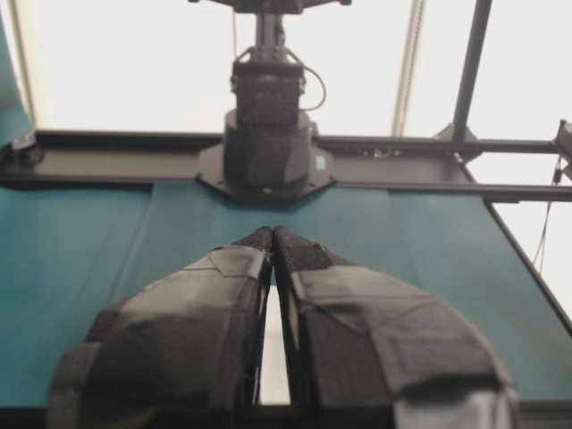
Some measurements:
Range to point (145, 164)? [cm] about 92.3 cm
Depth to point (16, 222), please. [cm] about 77.5 cm
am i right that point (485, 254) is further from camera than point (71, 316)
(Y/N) Y
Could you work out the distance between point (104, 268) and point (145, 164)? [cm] about 27.8 cm
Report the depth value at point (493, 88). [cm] about 156.1 cm
